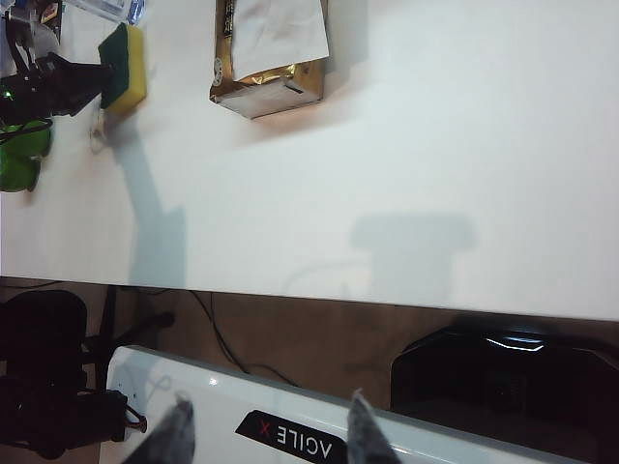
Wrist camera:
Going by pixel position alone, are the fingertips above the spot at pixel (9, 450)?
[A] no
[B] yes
B
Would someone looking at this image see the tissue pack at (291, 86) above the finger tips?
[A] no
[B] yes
B
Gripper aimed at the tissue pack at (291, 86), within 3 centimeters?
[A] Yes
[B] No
A
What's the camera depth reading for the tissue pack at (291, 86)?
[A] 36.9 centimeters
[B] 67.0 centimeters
A
